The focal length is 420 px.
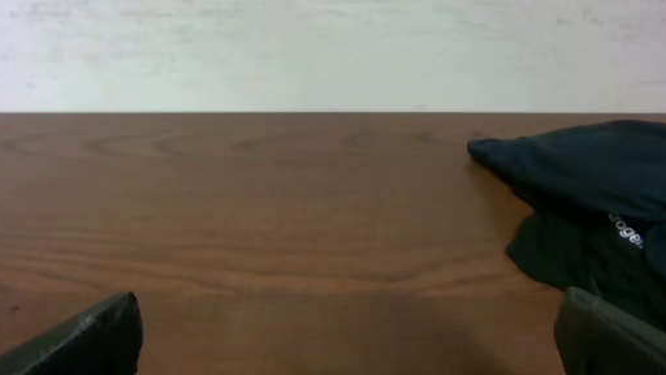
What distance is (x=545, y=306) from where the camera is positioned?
308mm

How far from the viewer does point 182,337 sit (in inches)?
11.63

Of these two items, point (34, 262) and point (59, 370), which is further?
point (34, 262)

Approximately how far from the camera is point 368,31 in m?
0.550

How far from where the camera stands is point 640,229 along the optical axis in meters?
0.311

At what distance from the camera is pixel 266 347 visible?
0.942 feet

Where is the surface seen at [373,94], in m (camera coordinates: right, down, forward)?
(0.059, -0.133, 0.598)

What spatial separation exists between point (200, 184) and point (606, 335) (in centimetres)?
43.0

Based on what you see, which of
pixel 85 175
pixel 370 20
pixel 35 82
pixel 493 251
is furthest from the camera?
pixel 35 82

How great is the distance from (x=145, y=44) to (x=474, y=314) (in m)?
0.535

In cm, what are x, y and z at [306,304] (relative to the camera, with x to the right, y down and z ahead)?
(-1.9, 8.6, 31.7)

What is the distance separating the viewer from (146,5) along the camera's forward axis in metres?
0.548

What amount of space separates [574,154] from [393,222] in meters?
0.180

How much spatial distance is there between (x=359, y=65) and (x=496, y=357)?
416 mm

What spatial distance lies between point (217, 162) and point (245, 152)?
3.5cm

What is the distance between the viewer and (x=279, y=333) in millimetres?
296

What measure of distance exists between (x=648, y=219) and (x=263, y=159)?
37.6cm

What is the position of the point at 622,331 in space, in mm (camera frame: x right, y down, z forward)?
(51, 25, 74)

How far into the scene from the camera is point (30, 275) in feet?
1.146

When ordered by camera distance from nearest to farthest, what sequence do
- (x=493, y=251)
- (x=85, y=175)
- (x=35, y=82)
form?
1. (x=493, y=251)
2. (x=85, y=175)
3. (x=35, y=82)

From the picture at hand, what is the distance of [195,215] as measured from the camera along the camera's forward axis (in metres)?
0.412

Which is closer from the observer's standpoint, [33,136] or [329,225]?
[329,225]

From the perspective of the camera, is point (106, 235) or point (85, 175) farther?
point (85, 175)
